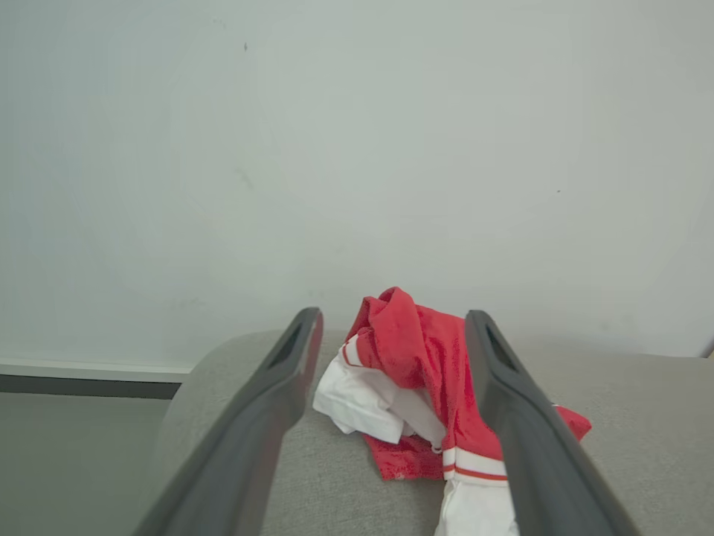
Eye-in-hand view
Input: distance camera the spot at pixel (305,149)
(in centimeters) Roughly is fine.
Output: 50
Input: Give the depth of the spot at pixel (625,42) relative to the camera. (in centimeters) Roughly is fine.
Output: 49
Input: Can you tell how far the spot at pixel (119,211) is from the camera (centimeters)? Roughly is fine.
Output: 50
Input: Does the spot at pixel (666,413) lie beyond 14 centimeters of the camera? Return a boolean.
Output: True
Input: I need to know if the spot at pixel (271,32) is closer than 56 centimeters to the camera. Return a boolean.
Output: True
